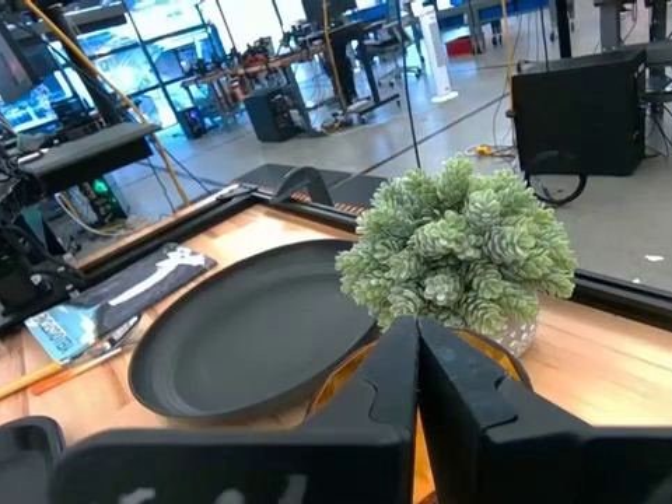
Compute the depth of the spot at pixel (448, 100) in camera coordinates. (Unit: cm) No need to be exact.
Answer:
492
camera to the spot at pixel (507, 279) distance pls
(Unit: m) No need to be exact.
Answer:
0.27
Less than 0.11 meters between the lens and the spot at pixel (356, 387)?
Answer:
yes
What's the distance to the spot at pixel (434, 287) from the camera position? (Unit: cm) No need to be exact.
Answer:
27
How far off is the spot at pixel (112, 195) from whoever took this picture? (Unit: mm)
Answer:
4378
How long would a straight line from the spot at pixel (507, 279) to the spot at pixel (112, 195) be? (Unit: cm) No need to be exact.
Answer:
467
